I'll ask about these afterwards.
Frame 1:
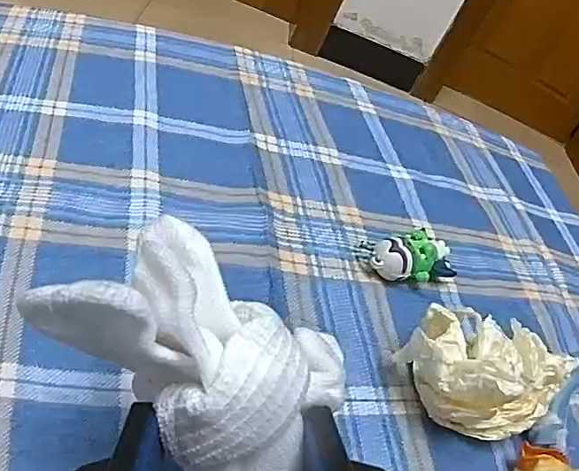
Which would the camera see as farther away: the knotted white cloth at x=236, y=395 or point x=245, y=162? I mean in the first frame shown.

point x=245, y=162

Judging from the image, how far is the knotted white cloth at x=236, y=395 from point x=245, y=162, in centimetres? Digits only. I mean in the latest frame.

19.0

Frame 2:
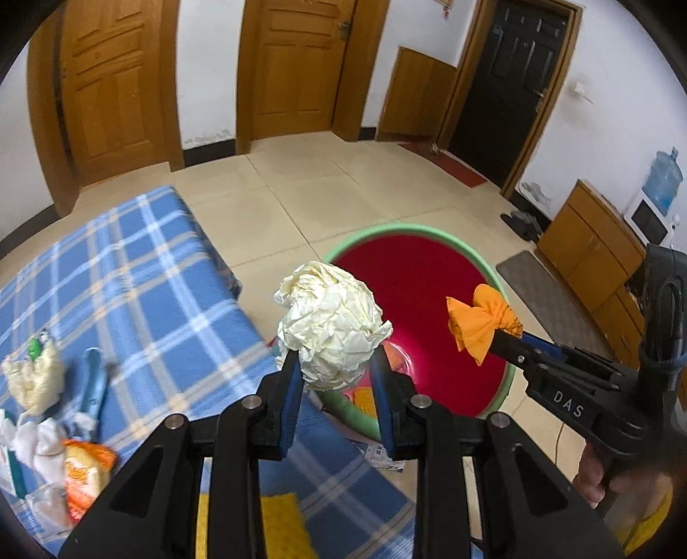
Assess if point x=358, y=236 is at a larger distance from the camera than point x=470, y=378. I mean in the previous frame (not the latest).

yes

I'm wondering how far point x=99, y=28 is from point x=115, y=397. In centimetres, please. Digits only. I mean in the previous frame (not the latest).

25.3

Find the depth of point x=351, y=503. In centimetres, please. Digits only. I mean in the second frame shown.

12.1

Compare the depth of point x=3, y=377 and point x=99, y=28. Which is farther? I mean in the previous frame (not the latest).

point x=99, y=28

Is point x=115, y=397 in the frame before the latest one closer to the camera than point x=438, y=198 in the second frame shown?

yes

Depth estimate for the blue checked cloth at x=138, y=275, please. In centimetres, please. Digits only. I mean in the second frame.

19.7

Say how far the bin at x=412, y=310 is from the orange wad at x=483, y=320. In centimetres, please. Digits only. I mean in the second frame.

25.0

